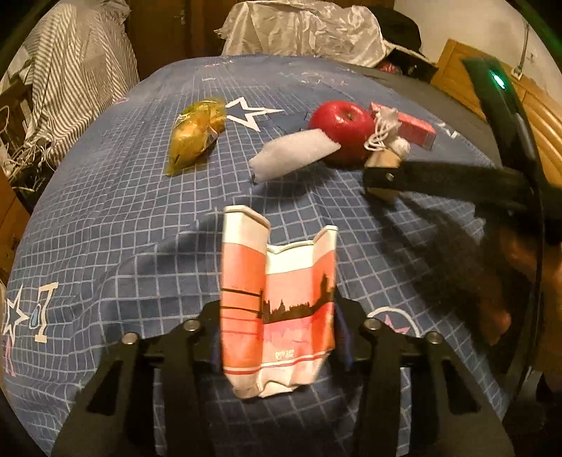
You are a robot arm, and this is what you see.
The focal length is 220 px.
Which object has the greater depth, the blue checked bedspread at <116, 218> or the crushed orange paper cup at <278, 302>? blue checked bedspread
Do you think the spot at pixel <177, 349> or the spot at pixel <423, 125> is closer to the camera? spot at pixel <177, 349>
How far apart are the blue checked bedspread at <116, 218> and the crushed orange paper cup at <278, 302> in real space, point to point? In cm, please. 14.6
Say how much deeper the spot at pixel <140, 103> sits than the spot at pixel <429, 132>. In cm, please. 4.6
